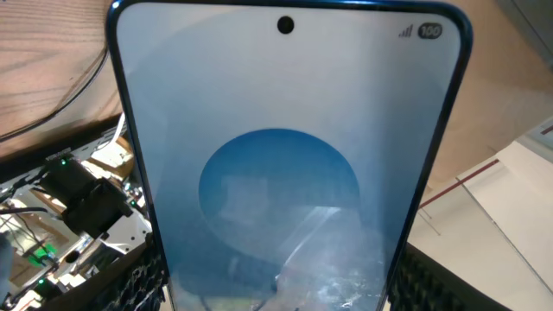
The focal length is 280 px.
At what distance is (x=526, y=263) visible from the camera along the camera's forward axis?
2.076 metres

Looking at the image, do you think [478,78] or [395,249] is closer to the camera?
[395,249]

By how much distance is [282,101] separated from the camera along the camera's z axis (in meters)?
0.070

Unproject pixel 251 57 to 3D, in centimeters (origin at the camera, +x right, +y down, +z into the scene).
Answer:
(-0.6, -2.3, 6.5)

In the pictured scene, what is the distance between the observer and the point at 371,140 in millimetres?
73

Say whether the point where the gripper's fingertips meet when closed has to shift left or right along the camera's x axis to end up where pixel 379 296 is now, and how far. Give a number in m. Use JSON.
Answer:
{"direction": "right", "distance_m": 0.036}

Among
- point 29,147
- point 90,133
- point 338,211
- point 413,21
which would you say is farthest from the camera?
point 90,133

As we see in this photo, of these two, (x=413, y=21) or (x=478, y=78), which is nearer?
(x=413, y=21)

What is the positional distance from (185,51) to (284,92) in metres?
0.025

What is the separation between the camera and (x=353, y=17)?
0.199 feet

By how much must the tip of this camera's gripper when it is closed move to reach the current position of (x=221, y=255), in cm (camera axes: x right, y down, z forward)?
(-1.8, -0.1, -0.3)

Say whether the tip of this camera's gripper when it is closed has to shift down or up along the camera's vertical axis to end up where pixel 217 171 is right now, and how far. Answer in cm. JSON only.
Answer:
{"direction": "up", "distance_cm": 2.9}

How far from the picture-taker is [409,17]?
0.060m

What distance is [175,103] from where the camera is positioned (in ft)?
0.234

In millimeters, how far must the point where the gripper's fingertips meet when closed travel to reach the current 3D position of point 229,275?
17

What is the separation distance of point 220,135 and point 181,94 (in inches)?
0.55

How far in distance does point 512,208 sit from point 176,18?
302.2cm

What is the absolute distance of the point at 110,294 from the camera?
0.065 meters

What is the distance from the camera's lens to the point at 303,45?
0.064 m

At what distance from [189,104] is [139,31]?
0.064 ft

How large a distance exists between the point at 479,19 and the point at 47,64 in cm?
87.8

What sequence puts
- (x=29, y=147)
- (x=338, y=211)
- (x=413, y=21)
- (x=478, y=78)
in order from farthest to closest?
1. (x=478, y=78)
2. (x=29, y=147)
3. (x=338, y=211)
4. (x=413, y=21)

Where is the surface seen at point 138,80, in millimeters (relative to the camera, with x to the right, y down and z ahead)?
(-35, -19, 69)

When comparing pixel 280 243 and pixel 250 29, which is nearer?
pixel 250 29

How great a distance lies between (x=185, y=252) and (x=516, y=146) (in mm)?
3154

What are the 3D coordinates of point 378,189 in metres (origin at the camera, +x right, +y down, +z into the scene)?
(0.028, 0.009, 0.079)

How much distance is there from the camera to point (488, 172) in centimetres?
266.6
